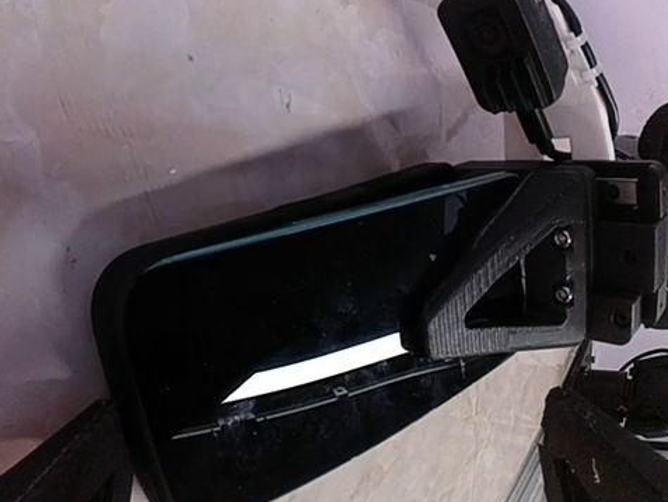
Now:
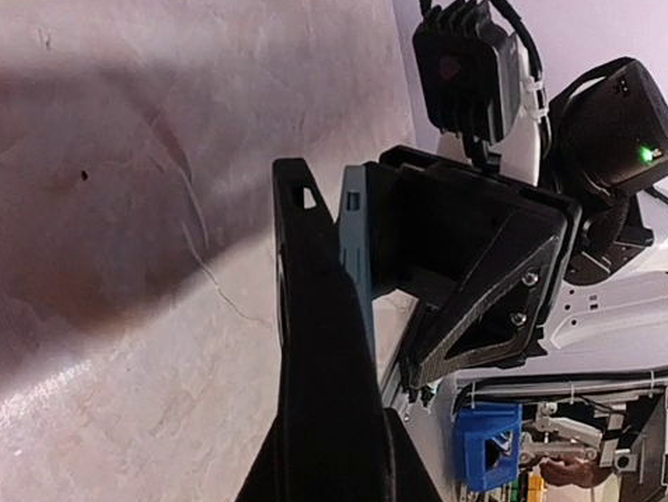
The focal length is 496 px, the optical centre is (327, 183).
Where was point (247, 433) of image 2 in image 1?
[420, 500]
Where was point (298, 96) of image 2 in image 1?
[501, 154]
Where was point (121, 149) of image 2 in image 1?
hidden
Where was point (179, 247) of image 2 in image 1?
hidden
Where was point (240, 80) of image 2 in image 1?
[456, 141]
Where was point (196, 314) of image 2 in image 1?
hidden
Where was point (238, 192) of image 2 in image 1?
hidden
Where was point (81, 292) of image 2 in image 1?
hidden
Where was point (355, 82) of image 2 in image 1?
hidden
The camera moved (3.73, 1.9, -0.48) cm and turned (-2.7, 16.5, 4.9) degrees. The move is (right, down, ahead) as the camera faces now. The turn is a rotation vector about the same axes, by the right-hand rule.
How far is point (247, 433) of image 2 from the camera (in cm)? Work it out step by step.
Same point in image 1: (420, 500)
Lens distortion: too large to triangulate
Estimated depth ≈ 22.7 cm
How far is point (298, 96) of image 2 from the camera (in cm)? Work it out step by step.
Same point in image 1: (501, 154)
Lens distortion: too large to triangulate
Estimated depth ≈ 32.5 cm
